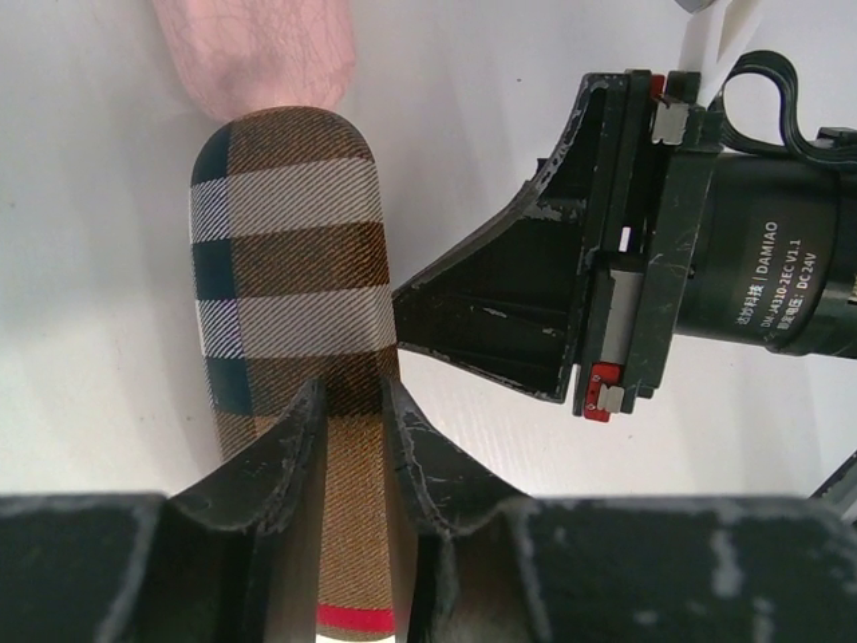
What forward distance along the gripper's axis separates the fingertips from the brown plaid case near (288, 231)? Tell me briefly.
1.1 inches forward.
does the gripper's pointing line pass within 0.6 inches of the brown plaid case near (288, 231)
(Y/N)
N.
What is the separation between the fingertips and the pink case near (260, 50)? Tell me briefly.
approx 4.2 inches
